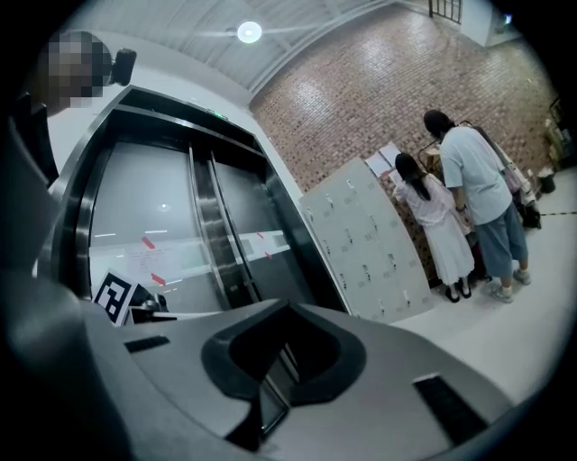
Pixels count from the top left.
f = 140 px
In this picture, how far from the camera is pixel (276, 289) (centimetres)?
110

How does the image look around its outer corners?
The corners are dark, with a rounded black border around the view.

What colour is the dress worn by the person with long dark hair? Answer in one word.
White

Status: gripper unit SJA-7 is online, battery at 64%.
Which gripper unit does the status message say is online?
Unit SJA-7

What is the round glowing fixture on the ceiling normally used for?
Lighting the room

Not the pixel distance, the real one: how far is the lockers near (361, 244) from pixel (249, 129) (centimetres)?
280

